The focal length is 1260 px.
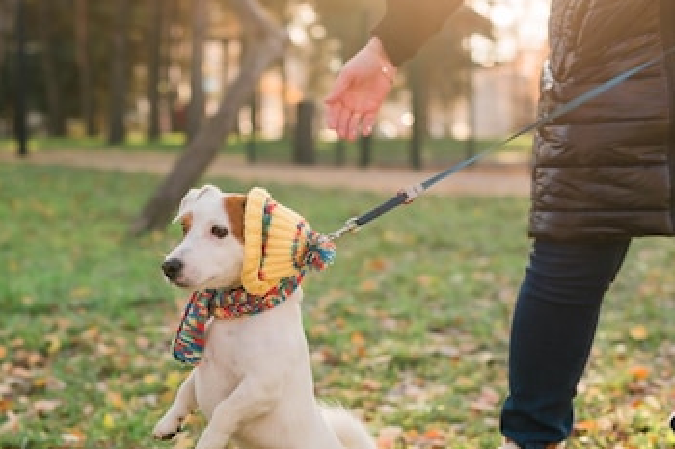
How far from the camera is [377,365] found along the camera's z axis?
5510 millimetres

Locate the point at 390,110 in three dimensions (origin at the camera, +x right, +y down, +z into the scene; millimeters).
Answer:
(2174, -4698, 52738)

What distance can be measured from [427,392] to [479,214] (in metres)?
7.25

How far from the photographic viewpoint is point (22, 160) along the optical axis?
20721 millimetres

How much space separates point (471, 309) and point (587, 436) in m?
2.71

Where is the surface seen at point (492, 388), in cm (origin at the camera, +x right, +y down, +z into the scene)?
(62, 65, 504)

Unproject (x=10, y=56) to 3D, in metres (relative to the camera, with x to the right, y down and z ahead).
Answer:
(-9.39, -4.83, 35.90)

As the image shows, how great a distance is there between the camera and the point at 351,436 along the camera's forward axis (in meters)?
2.70

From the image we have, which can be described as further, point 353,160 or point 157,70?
point 157,70

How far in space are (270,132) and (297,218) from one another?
1872 inches

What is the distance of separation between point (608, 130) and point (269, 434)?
100 centimetres

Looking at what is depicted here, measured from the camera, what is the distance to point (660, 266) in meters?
8.69

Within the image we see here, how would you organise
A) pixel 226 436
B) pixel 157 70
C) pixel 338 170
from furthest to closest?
1. pixel 157 70
2. pixel 338 170
3. pixel 226 436

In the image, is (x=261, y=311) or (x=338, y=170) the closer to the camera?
(x=261, y=311)

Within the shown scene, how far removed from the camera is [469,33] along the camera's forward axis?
65.9 ft

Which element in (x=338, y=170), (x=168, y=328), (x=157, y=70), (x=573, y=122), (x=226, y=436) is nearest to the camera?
(x=226, y=436)

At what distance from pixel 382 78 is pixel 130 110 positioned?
4370 cm

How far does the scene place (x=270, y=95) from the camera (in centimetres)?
6514

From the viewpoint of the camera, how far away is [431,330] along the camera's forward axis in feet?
20.9

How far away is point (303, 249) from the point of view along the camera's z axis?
7.98 feet

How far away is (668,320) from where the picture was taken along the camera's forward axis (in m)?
6.55

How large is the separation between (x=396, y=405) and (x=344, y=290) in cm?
294

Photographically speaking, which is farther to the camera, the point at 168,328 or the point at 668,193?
the point at 168,328
